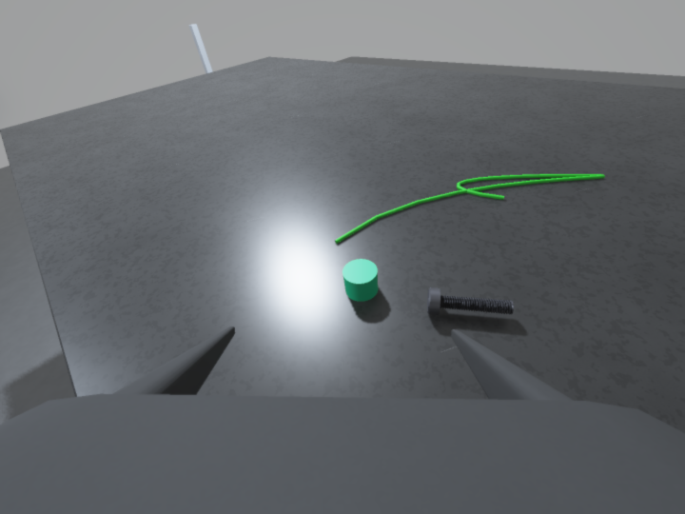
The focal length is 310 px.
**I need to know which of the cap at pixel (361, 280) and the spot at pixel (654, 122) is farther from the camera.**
spot at pixel (654, 122)

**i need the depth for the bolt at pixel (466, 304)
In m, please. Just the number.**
0.214

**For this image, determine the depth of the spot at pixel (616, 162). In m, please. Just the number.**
0.352

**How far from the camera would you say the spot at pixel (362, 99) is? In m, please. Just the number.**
0.639

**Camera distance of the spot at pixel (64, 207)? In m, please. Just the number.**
0.421

